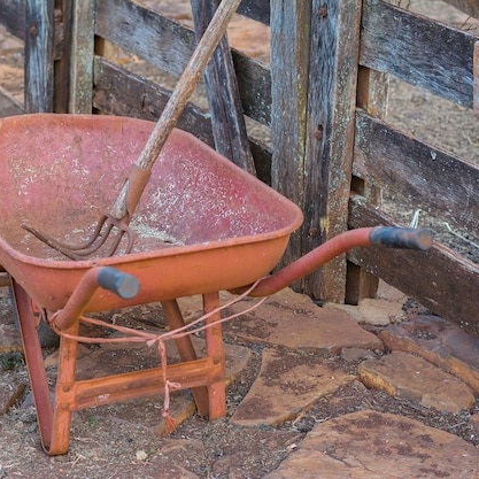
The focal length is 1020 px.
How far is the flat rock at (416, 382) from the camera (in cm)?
342.8
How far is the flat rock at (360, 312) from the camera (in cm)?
393.2
